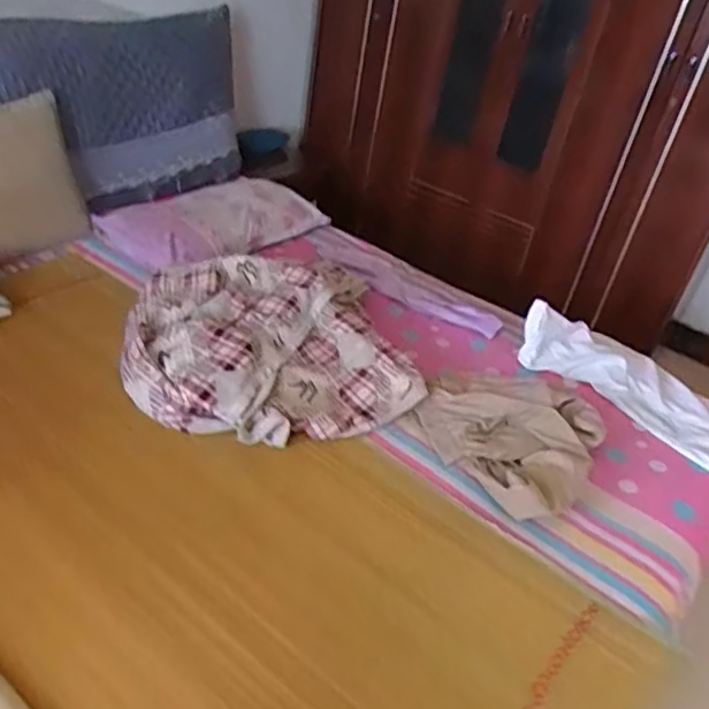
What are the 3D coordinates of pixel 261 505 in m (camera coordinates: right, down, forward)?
(-0.190, 0.310, 1.403)

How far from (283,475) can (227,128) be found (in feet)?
4.272

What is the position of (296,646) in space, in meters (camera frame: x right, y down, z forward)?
(-0.100, 0.503, 1.183)

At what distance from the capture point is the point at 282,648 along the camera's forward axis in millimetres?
1182

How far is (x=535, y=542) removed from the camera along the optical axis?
53.05 inches

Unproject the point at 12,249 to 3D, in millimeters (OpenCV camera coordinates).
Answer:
(-895, -275, 1792)

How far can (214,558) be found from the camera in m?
1.334

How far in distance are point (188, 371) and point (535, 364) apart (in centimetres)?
96.2

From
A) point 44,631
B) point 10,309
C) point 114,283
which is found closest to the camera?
point 44,631

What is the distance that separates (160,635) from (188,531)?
0.210m

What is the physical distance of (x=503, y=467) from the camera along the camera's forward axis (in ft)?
4.869

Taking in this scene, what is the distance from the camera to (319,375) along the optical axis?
1.566m

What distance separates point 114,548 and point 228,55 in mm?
1683

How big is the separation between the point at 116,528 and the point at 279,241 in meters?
1.078

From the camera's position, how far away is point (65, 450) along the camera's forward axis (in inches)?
60.58

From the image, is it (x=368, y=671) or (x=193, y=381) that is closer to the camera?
(x=368, y=671)

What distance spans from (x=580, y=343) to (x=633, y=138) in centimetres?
114.4

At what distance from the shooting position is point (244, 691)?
3.705 feet

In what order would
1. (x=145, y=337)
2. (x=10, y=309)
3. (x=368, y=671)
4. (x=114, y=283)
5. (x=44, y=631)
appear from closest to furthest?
(x=368, y=671) → (x=44, y=631) → (x=145, y=337) → (x=10, y=309) → (x=114, y=283)

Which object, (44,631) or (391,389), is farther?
(391,389)

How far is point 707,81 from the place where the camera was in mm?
2418

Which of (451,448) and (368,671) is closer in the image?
(368,671)

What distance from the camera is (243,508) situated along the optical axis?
1.407 meters
